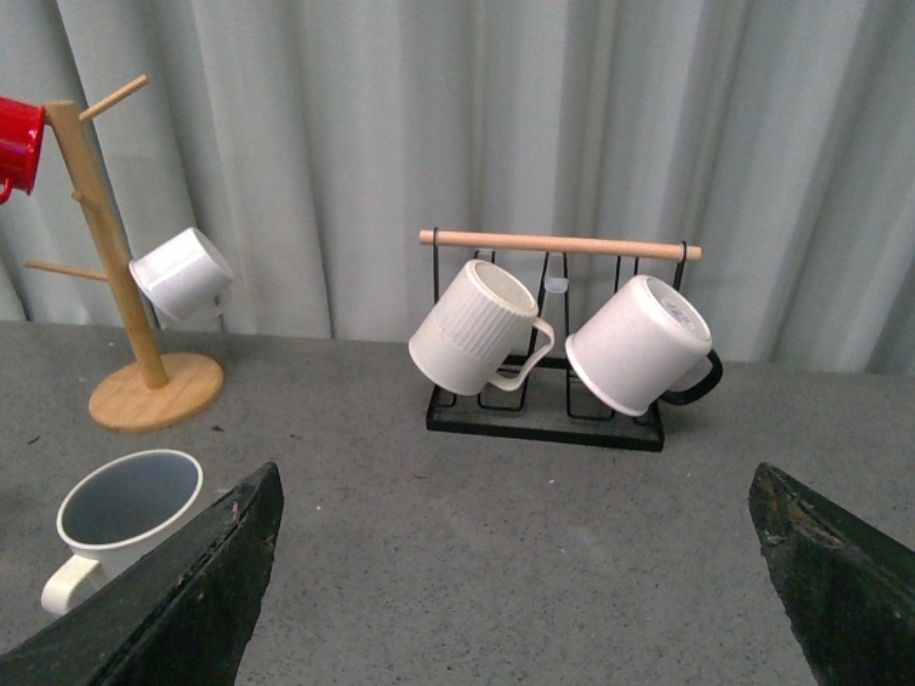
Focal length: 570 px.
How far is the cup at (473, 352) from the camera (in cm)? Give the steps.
Actual span ≈ 11.3 cm
Opposite edges: (446, 389), (522, 286)
Span in pixels = √((522 - 446)² + (389 - 286)²) = 128 px
Depth = focal length × actual span / span in pixels = 570 × 11.3 / 128 = 50.3 cm
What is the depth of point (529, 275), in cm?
55.3
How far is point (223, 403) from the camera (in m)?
0.59
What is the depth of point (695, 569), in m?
0.41
